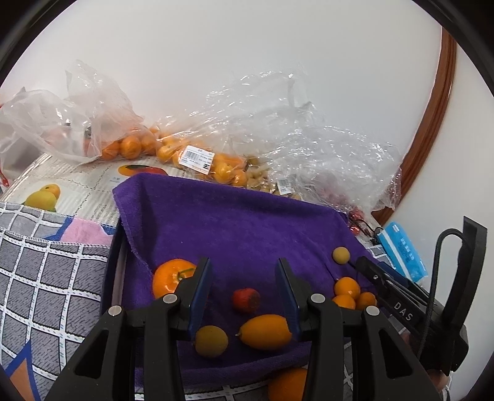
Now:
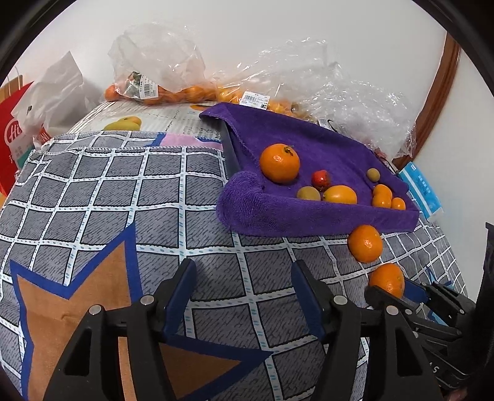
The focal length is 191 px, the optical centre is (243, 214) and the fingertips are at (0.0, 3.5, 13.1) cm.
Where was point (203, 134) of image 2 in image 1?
[114, 218]
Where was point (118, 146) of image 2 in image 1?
[28, 233]
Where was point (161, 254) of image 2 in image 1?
[49, 379]
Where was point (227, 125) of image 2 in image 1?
[123, 221]
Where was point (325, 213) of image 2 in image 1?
[217, 379]
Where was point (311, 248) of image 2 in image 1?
[206, 399]
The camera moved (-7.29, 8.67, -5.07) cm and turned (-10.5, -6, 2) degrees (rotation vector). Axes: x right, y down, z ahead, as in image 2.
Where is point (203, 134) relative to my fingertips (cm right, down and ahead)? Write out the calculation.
Match in image 1: (114, 218)
Lens distortion: too large to triangulate
Depth by eye ≈ 24.2 cm
Right of the camera ≈ -5.5 cm
Down from the camera ≈ -11.1 cm
From the fingertips = (right, down, depth) - fingertips = (-5.5, -11.1, 24.2) - (0.0, 3.5, 13.1) = (-5.5, -14.6, 11.1) cm
Between the fingers? no
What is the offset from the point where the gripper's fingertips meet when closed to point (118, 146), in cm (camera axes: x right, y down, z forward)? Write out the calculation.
Match in image 1: (28, 233)
Lens distortion: too large to triangulate
Depth by eye ≈ 17.7 cm
Right of the camera ≈ -14.7 cm
Down from the camera ≈ -8.0 cm
From the fingertips = (right, down, depth) - fingertips = (-14.7, -8.0, 17.7) - (0.0, 3.5, 13.1) = (-14.7, -11.5, 4.6) cm
Between the fingers? no
